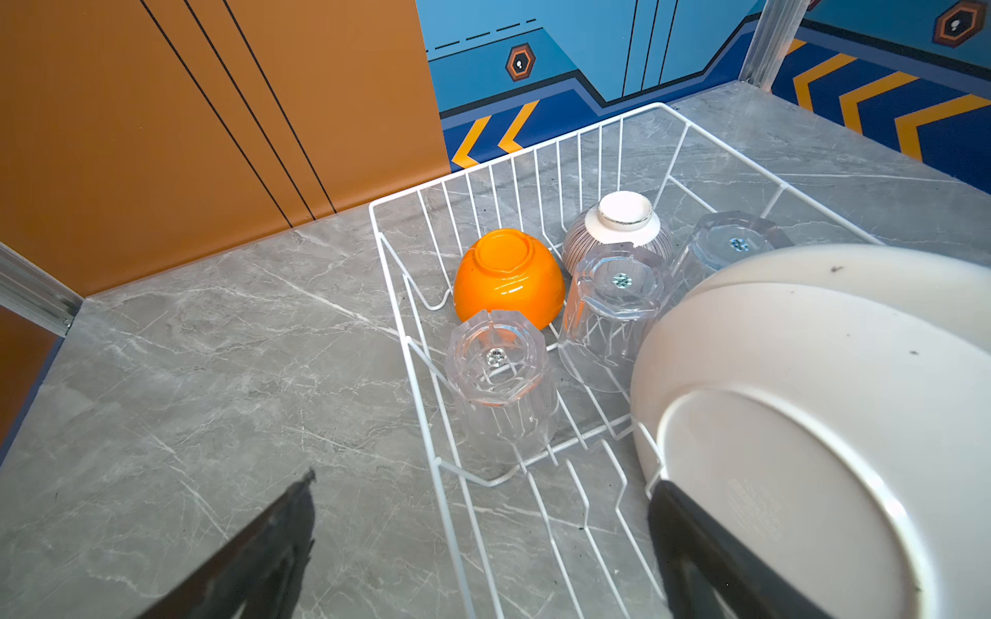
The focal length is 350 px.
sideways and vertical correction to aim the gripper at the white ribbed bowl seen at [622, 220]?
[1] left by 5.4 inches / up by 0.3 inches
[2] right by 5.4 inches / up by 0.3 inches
2
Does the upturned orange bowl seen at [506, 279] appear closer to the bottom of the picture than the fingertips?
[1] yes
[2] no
2
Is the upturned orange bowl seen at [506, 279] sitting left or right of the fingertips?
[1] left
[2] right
2
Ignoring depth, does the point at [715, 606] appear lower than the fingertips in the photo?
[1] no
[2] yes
2
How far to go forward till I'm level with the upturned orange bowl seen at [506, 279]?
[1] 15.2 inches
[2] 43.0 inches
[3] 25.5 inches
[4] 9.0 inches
4
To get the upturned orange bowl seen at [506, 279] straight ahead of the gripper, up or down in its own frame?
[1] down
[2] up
1
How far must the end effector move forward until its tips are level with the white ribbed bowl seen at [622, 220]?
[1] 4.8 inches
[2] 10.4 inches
2
